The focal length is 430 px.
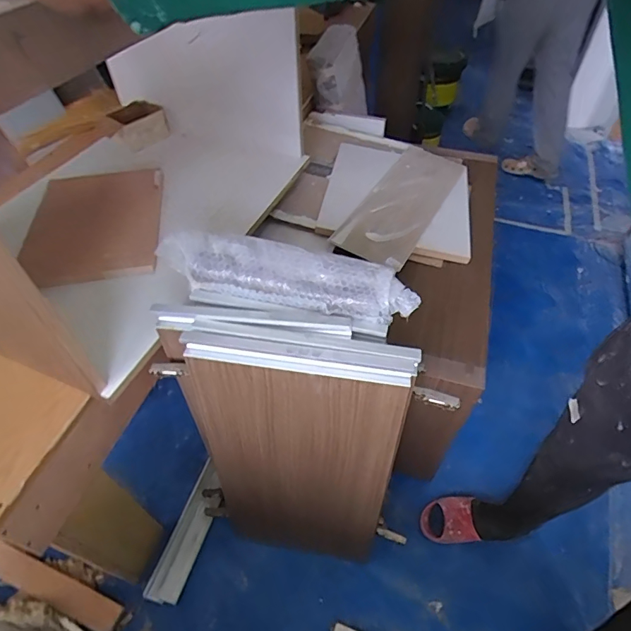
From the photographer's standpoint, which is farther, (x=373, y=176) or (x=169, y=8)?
(x=373, y=176)

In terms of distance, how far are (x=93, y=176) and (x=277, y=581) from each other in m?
1.11

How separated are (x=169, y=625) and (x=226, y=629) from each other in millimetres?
135

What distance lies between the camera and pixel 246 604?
1054 mm

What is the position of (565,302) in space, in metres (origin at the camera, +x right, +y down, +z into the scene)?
(0.968, -0.051, 1.673)

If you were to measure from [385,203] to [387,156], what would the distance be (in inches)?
9.07

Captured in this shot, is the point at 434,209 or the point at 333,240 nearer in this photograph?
the point at 333,240

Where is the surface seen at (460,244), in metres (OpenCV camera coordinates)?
(0.363, -0.177, 1.082)

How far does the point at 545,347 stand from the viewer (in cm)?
150.8

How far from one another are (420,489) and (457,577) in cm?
21.9

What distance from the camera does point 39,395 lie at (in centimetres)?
73.0

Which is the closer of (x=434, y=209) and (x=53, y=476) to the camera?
(x=53, y=476)

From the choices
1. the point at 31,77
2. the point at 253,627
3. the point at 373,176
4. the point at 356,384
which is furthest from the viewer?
the point at 373,176

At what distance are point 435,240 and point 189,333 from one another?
679 millimetres

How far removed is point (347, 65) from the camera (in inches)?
55.84

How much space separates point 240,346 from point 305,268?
6.22 inches

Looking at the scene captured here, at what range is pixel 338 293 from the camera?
65.8 centimetres

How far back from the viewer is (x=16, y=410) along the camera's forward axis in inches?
27.75

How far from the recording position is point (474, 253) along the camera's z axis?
3.530 ft

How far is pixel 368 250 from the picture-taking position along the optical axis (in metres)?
1.03

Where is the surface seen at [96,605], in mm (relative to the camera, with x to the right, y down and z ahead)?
(-520, 688, 1027)

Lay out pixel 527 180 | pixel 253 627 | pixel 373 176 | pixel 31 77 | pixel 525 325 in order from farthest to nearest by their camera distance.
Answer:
pixel 527 180
pixel 525 325
pixel 373 176
pixel 253 627
pixel 31 77

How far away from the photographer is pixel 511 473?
4.044ft
